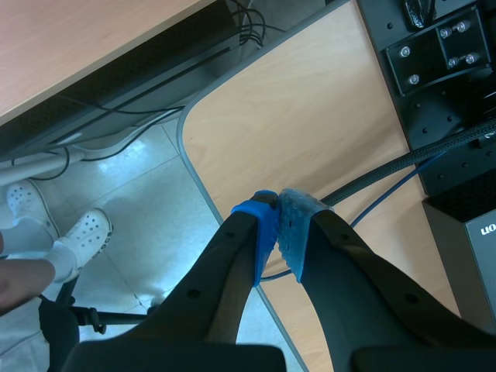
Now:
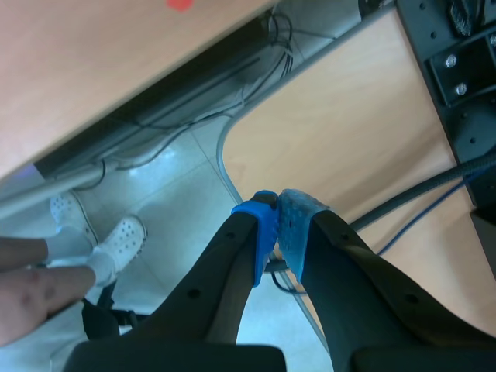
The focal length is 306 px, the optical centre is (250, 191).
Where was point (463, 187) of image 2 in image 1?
[416, 175]
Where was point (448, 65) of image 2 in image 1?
[402, 55]
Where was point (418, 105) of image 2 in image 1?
[375, 94]
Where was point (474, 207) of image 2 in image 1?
[426, 196]
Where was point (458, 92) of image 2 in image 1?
[411, 82]
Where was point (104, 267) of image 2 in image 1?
[64, 262]
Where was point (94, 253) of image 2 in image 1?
[54, 247]
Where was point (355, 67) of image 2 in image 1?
[316, 52]
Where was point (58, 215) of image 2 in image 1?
[16, 206]
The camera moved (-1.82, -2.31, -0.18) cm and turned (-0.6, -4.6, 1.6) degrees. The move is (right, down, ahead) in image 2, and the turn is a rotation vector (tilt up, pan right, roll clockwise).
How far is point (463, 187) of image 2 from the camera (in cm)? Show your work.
Match in image 1: (416, 175)
Lens distortion: small
With the camera's turn undone = (416, 175) rotated by (0.6, 4.6, -1.6) degrees = (449, 166)
Parallax in y = 166 - 187 = -21 px
Pixels from centre = 166 - 191 = -25 px
Depth = (focal length * move down - pixels from centre * move ahead) / parallax = (306 * (-2.31) - (-25) * (-0.18)) / (-21) = (-706.86 - 4.5) / (-21) = -711.36 / (-21) = 33.9 cm
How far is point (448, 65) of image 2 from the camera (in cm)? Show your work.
Match in image 1: (402, 55)
Lens distortion: small
With the camera's turn undone = (402, 55) rotated by (0.6, 4.6, -1.6) degrees = (431, 40)
Parallax in y = 40 - 65 = -25 px
Pixels from centre = 40 - 191 = -151 px
Depth = (focal length * move down - pixels from centre * move ahead) / parallax = (306 * (-2.31) - (-151) * (-0.18)) / (-25) = (-706.86 - 27.18) / (-25) = -734.04 / (-25) = 29.4 cm
